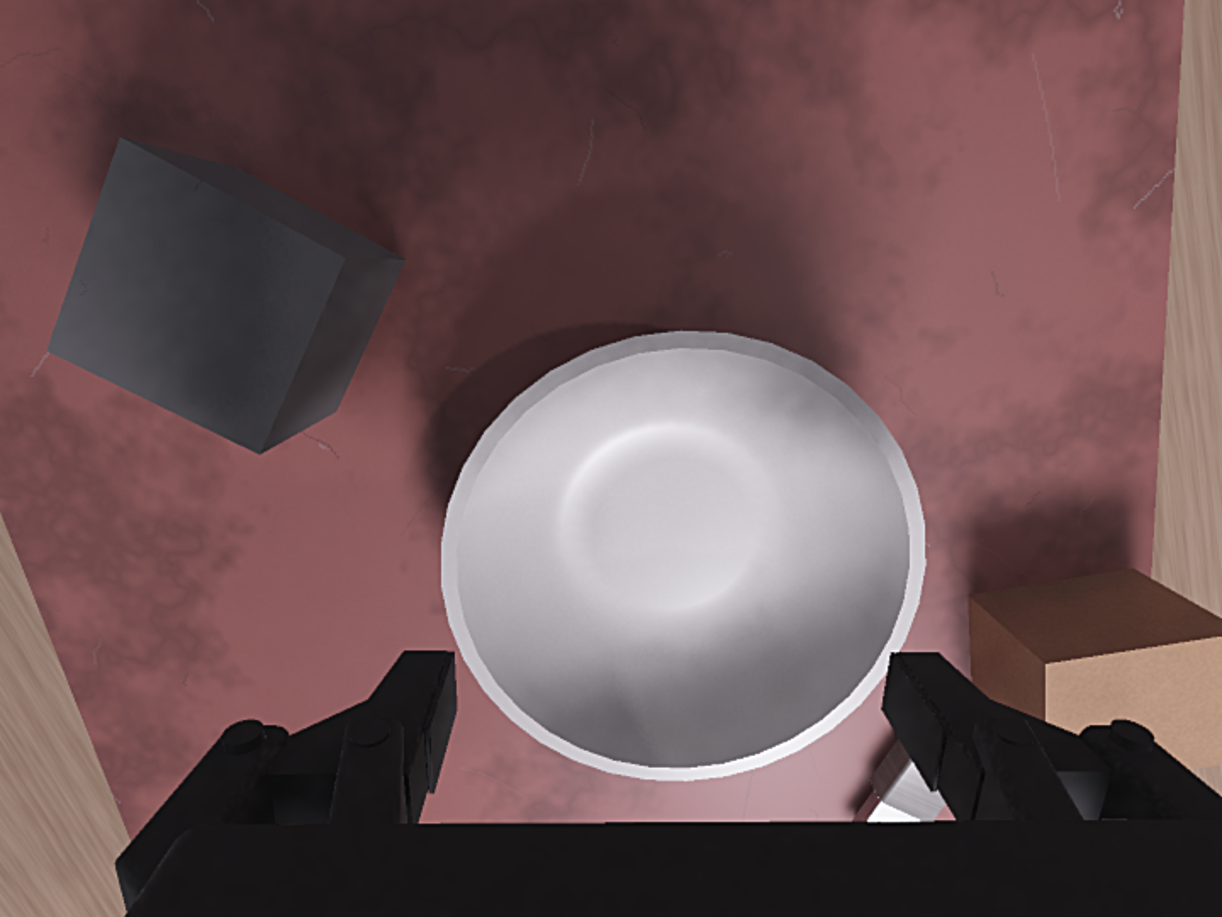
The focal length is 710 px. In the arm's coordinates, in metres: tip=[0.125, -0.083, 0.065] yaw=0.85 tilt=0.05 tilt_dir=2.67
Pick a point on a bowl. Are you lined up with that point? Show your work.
Bowl: pixel (683, 556)
Spot straight below the gripper: (651, 556)
Offset right in the image ≈ 0.007 m
Offset up in the image ≈ 0.000 m
Image right, in the arm's axes = (cos(yaw), sin(yaw)) = (cos(0.85), sin(0.85)) = (0.660, 0.751)
Image up, in the arm's axes = (-sin(yaw), cos(yaw)) = (-0.751, 0.660)
Move = offset right × image right + offset up × image up = 0.007 × (0.660, 0.751) + 0.000 × (-0.751, 0.660) = (0.005, 0.005) m
Goal = tip + move = (0.125, -0.083) + (0.005, 0.005) = (0.130, -0.078) m
Distance to move = √(0.005² + 0.005²) = 0.007 m
Lined up (within 0.02 m)? 0.007 < 0.02, so yes
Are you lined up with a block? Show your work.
Block: pixel (1104, 658)
Spot straight below the gripper: (651, 556)
Offset right in the image ≈ 0.085 m
Offset up in the image ≈ -0.009 m
Image right, in the arm's axes = (cos(yaw), sin(yaw)) = (cos(0.85), sin(0.85)) = (0.660, 0.751)
Image up, in the arm's axes = (-sin(yaw), cos(yaw)) = (-0.751, 0.660)
Move = offset right × image right + offset up × image up = 0.085 × (0.660, 0.751) + (-0.009) × (-0.751, 0.660) = (0.063, 0.058) m
Goal = tip + move = (0.125, -0.083) + (0.063, 0.058) = (0.188, -0.025) m
Distance to move = √(0.063² + 0.058²) = 0.086 m
Lined up (within 0.02 m)? 0.086 ≥ 0.02, so no
